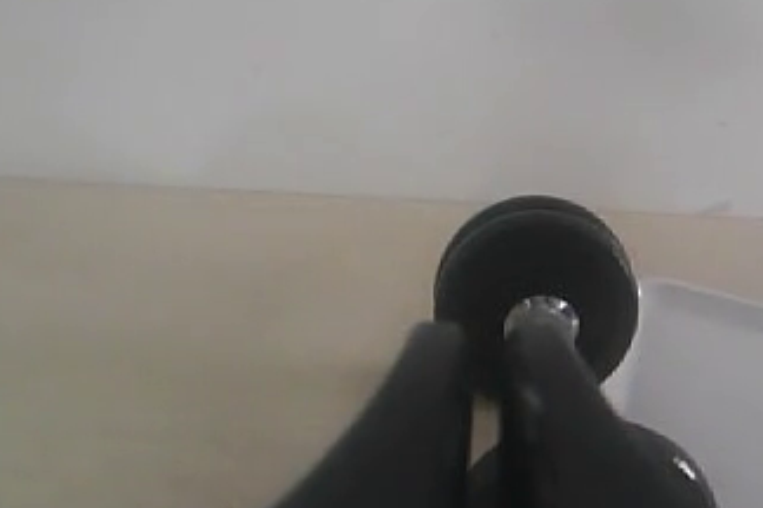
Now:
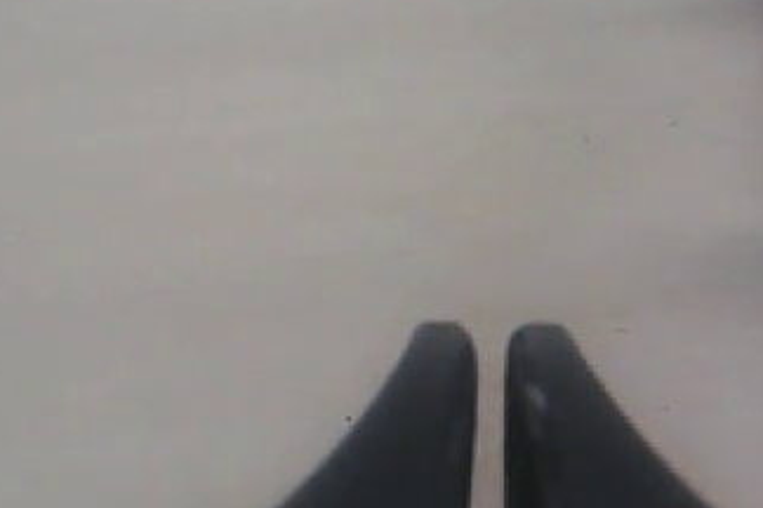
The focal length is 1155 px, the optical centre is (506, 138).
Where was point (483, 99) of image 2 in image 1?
[133, 448]
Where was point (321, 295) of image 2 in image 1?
out of view
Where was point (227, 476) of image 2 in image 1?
out of view
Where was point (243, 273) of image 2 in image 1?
out of view
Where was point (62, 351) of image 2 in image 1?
out of view
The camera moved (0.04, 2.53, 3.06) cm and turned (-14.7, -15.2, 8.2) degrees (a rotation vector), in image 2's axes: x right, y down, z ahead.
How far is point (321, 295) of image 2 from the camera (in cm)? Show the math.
In image 1: out of view, so can't triangulate
Depth by eye ~ 38.3 cm
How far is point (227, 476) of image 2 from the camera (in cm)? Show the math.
In image 1: out of view, so can't triangulate
Depth by eye ~ 32.6 cm
